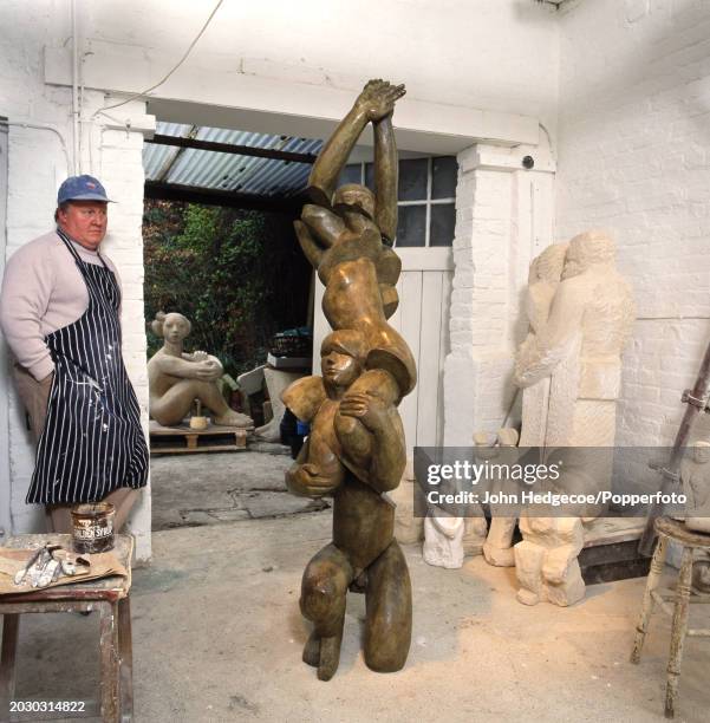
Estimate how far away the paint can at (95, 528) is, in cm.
194.5
